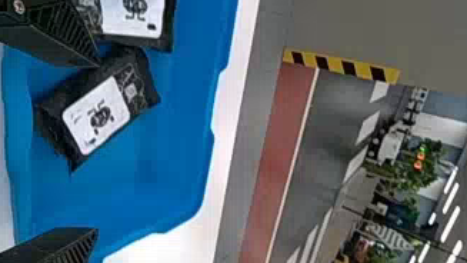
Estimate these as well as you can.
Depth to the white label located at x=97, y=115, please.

~29.7 centimeters

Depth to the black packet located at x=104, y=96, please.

~29.8 centimeters

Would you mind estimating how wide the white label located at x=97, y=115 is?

~6.5 centimeters

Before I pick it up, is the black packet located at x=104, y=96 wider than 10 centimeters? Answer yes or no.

no

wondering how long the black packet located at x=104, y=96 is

~13.1 centimeters

